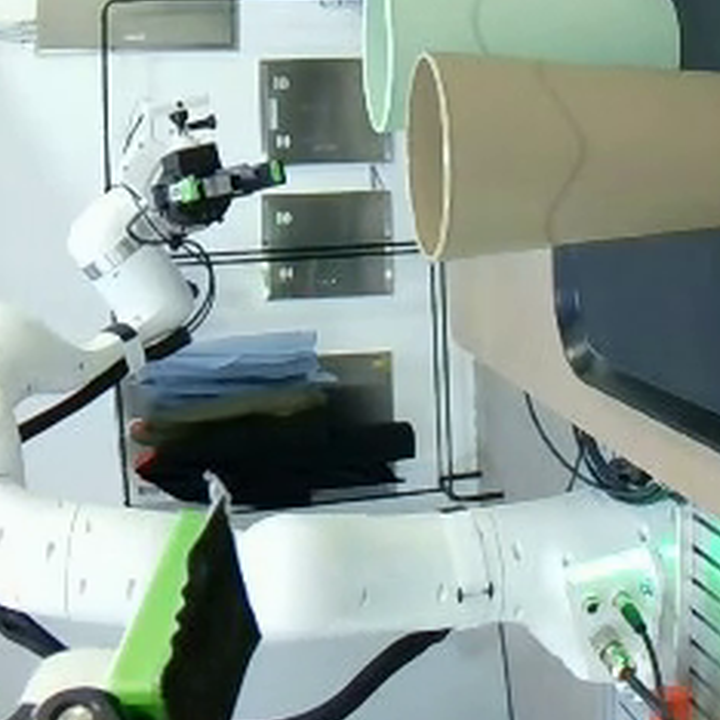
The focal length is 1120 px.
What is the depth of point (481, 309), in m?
1.023
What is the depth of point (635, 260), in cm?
65.0
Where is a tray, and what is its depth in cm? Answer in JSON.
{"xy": [706, 324], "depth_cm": 56.2}
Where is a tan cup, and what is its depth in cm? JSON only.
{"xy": [607, 152], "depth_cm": 43.7}
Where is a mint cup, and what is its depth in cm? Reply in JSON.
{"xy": [515, 16], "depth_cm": 54.7}
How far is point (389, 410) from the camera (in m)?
4.278
